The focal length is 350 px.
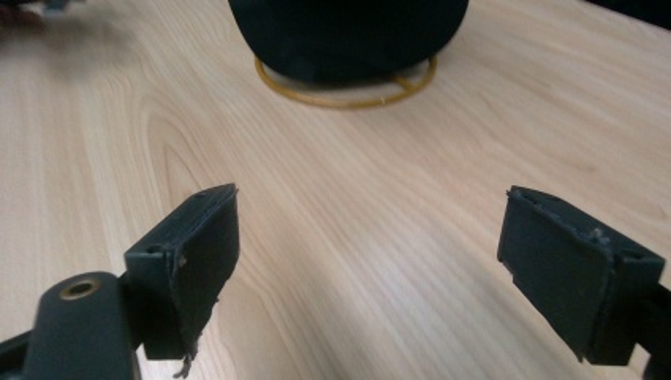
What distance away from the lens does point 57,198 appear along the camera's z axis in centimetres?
19.8

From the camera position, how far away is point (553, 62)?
308 millimetres

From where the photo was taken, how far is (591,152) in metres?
0.23

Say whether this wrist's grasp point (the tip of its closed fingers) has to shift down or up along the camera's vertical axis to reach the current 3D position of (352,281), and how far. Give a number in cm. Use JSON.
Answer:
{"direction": "down", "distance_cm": 3.8}

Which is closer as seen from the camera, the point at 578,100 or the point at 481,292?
the point at 481,292

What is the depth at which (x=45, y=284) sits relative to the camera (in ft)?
0.54

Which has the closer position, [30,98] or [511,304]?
[511,304]

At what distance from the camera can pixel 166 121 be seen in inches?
9.73

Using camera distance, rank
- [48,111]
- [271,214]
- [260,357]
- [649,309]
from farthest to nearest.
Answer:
[48,111]
[271,214]
[260,357]
[649,309]

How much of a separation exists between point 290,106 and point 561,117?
0.20 meters

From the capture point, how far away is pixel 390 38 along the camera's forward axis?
0.26 m

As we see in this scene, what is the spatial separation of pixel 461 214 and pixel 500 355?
0.07 meters

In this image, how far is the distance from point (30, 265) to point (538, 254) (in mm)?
220

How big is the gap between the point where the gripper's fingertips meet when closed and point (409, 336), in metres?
0.07

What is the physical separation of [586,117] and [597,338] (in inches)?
9.71

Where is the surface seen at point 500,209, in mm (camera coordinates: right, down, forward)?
(95, 12, 197)

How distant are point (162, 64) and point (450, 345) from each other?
308 mm

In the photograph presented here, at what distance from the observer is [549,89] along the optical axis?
0.28 meters

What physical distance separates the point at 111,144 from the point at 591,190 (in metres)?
0.31

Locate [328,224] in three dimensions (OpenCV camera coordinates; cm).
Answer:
(-0.4, 1.9, 18.9)

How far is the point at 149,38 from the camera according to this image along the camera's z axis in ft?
1.09

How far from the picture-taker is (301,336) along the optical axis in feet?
0.49

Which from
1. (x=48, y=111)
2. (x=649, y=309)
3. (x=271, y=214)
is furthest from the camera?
(x=48, y=111)

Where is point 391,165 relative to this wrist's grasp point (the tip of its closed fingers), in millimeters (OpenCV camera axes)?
(27, -22, 107)

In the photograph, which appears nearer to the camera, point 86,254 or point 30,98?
point 86,254

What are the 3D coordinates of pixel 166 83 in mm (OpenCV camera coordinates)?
(-137, -87, 279)

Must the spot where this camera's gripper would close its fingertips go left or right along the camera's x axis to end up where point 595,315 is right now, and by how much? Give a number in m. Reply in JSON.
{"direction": "right", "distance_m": 0.042}
